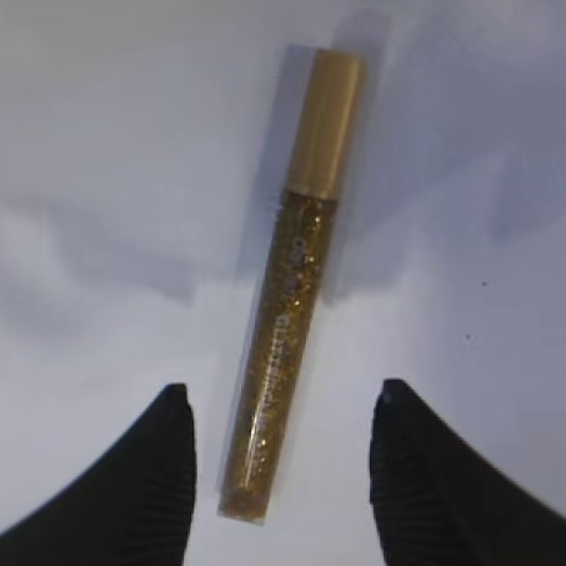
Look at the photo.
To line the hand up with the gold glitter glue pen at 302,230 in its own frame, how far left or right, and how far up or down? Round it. Right by 1 cm, up by 2 cm.
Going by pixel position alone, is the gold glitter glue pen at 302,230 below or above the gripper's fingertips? Above.
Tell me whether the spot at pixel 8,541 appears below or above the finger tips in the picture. Below.
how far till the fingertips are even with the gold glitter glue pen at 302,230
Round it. Approximately 4 cm.
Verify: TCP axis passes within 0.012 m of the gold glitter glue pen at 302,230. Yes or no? No
